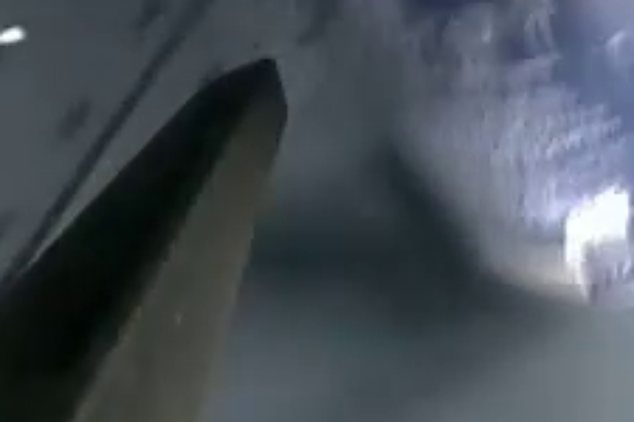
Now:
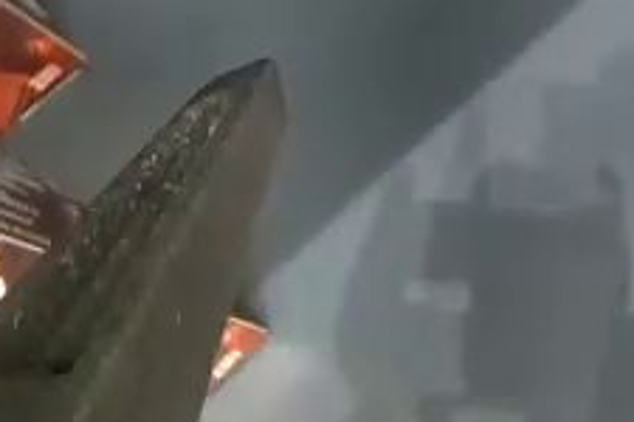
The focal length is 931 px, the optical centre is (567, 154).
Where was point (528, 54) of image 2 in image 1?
out of view
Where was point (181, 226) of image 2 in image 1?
on the gripper
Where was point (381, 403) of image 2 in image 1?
out of view
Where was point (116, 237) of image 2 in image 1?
on the gripper
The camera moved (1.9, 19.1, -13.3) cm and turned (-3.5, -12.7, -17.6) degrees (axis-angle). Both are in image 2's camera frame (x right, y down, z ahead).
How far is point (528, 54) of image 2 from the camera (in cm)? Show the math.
Match in image 1: out of view, so can't triangulate
Depth ≈ 30.2 cm
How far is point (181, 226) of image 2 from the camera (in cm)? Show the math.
Match in image 1: it moves with the camera, so can't triangulate
Depth ≈ 9.2 cm
